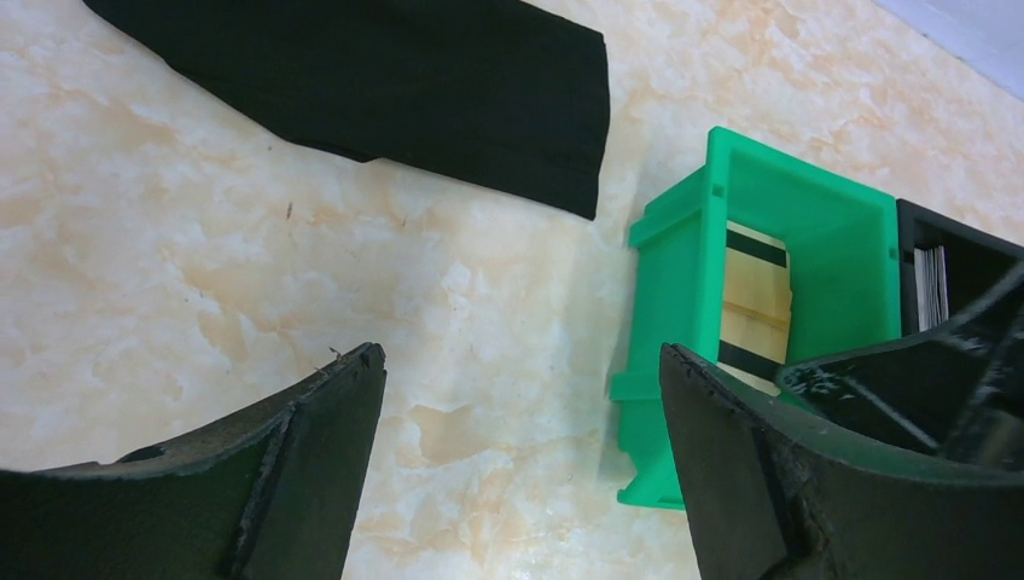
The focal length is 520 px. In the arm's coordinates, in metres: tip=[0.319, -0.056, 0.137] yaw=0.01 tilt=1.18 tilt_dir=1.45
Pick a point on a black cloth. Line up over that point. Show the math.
Black cloth: at (453, 87)
Where the gripper would land: (444, 394)
Error right in the picture: about -0.006 m
Error up in the picture: about 0.166 m
Picture right, in the arm's axes = (cos(yaw), sin(yaw)) = (cos(0.01), sin(0.01)) = (1.000, 0.010)
Picture up, in the arm's axes = (-sin(yaw), cos(yaw)) = (-0.010, 1.000)
Move = error right * picture right + error up * picture up = -0.006 * (1.000, 0.010) + 0.166 * (-0.010, 1.000) = (-0.008, 0.166) m
Target = tip + move = (0.319, -0.056) + (-0.008, 0.166) = (0.311, 0.110) m
Distance to move = sqrt((-0.008)^2 + 0.166^2) = 0.166 m
Already lined up (within 0.02 m)? 0.166 >= 0.02, so no
